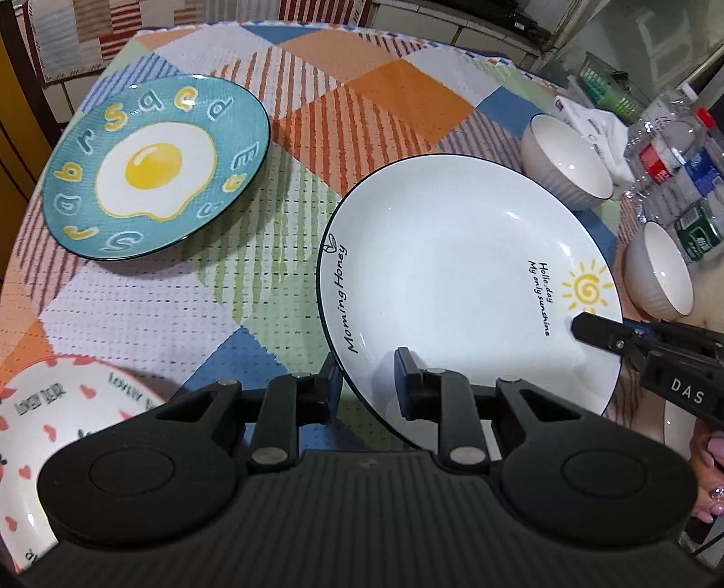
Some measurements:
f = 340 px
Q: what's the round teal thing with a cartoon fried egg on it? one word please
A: plate
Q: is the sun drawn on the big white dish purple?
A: no, it's yellow
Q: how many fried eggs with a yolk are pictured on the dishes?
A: there's one fried egg.
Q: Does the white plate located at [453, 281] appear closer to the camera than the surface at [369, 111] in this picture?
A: Yes
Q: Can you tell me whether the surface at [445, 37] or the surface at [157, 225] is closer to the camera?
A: The surface at [157, 225]
